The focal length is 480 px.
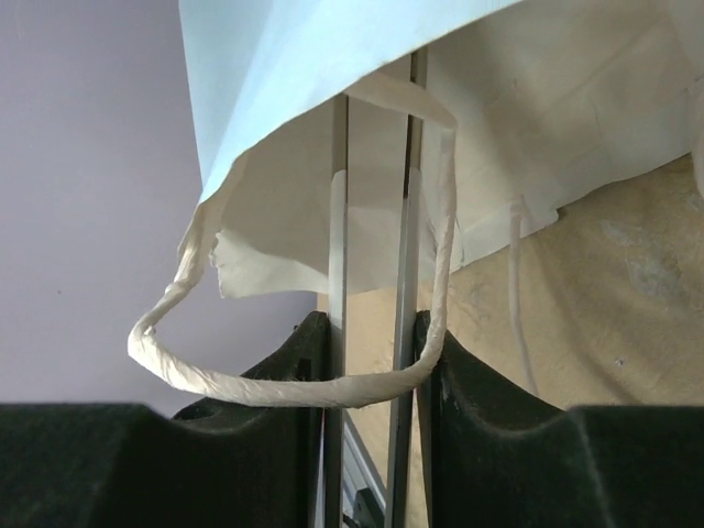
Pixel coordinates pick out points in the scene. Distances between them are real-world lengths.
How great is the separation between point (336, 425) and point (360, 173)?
0.275ft

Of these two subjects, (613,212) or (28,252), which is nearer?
(613,212)

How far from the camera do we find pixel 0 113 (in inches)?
13.06

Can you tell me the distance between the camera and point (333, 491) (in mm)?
117

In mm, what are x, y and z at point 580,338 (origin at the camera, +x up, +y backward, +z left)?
(-26, -160, -79)

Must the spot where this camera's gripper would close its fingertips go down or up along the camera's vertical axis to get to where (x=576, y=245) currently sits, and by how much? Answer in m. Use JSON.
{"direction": "up", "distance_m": 0.024}

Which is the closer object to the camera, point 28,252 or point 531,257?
point 531,257

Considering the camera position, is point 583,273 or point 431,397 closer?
point 431,397

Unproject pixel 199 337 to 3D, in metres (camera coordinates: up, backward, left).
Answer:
(-0.073, -0.481, 0.151)

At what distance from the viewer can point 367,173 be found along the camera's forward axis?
159mm

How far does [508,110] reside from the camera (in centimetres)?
17.9

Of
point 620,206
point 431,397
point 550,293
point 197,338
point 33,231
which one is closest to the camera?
point 431,397

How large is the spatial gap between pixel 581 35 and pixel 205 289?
0.388 m

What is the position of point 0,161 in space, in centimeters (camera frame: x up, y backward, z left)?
(7.2, -34.4, 24.7)

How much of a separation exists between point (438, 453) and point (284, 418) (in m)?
0.032

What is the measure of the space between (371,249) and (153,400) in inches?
16.46

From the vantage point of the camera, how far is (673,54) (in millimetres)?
118

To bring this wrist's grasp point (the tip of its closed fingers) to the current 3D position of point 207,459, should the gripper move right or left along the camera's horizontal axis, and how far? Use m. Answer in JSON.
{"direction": "left", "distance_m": 0.021}

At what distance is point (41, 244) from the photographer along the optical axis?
0.381 meters

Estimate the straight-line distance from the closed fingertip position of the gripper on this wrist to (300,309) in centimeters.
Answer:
37.1

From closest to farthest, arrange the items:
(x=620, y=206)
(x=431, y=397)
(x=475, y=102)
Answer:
(x=431, y=397) < (x=620, y=206) < (x=475, y=102)

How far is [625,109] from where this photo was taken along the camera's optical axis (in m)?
0.133

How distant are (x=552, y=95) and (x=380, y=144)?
0.061 m

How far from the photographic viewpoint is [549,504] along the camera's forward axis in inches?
1.61

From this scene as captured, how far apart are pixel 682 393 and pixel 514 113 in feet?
0.361

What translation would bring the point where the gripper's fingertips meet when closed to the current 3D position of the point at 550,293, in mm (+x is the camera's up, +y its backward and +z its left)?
(7, -22, -67)

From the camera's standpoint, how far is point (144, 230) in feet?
1.331
